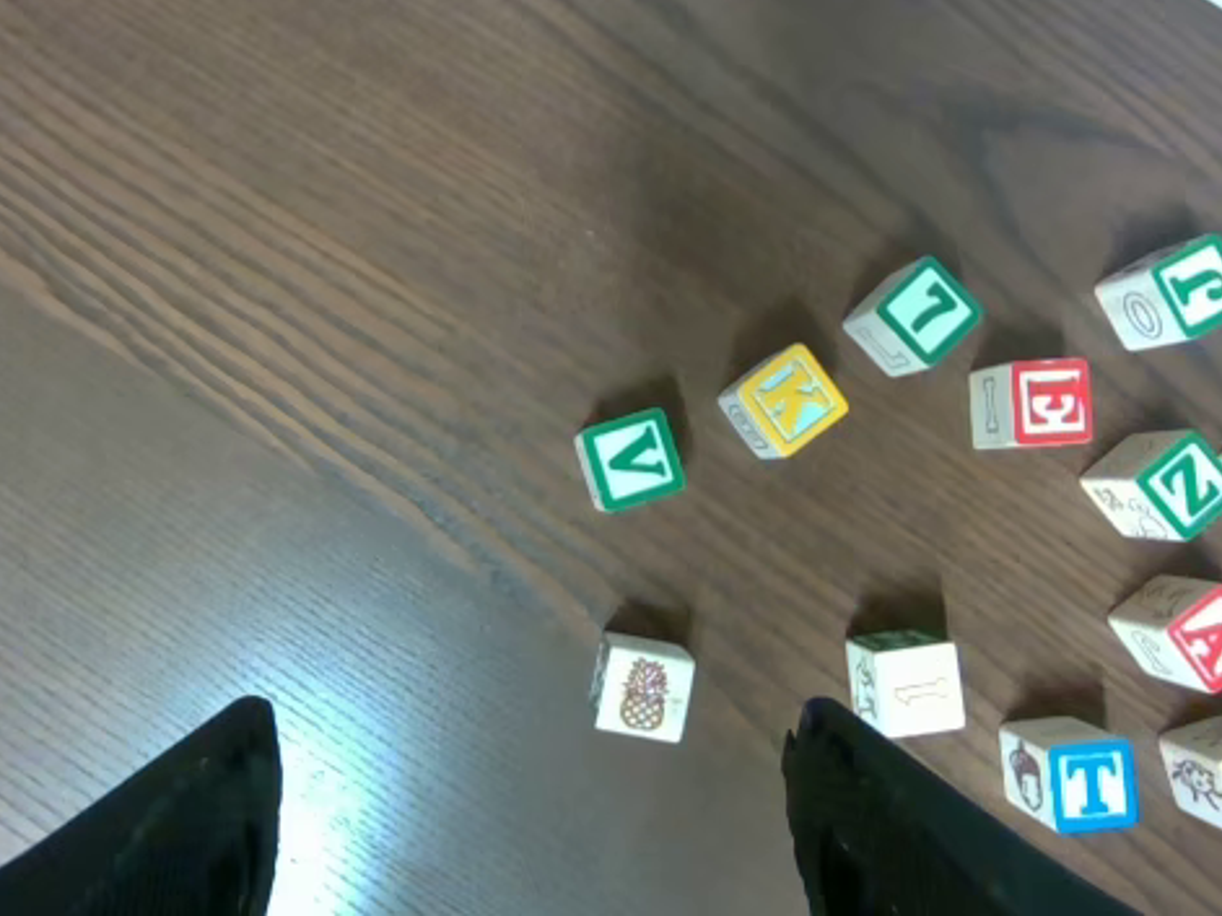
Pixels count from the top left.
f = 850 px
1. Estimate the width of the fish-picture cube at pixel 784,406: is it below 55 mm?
Yes
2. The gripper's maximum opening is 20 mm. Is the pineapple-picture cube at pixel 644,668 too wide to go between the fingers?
Yes
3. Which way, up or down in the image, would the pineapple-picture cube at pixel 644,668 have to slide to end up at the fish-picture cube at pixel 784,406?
Up
